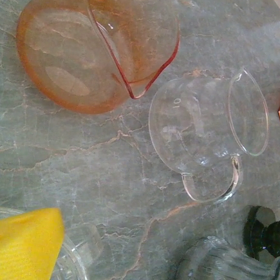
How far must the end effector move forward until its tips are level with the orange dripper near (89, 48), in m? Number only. 0.16
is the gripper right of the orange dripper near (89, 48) yes
